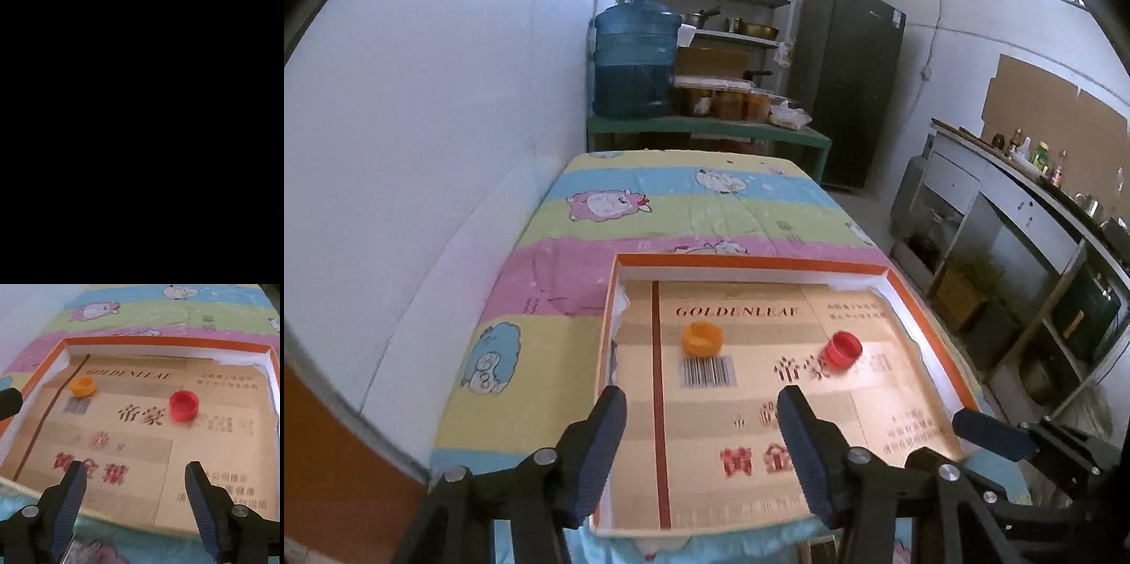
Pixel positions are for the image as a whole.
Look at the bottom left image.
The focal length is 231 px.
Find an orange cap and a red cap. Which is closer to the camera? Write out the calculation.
Orange cap: pixel (82, 387), depth ≈ 26.6 cm
Red cap: pixel (184, 405), depth ≈ 22.8 cm
Depths: 22.8 < 26.6
Answer: red cap
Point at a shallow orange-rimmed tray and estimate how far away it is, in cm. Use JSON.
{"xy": [168, 342], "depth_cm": 29.3}
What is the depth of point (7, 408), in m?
0.14
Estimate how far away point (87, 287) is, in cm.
65.9
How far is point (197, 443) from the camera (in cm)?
20.8
